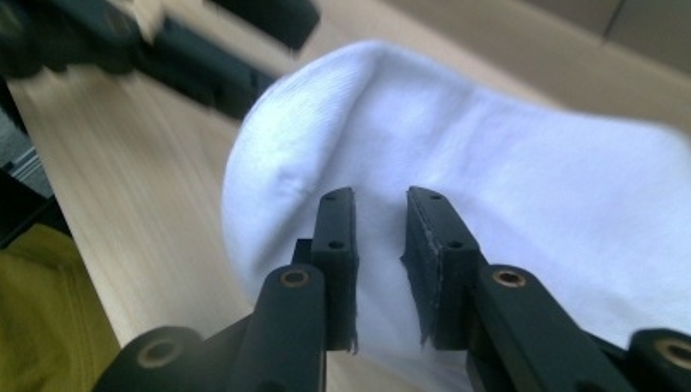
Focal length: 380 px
Please determine how far apart the spot at pixel column 544, row 73 and the spot at pixel column 607, row 148 are.
A: 108 mm
B: 50 mm
B
Depth-wise, the spot at pixel column 226, row 298 or the spot at pixel column 403, row 45: which comes first?
A: the spot at pixel column 403, row 45
B: the spot at pixel column 226, row 298
B
Between the spot at pixel column 226, row 298 and the spot at pixel column 231, row 40, how far is it?
A: 217 mm
B: 129 mm
B
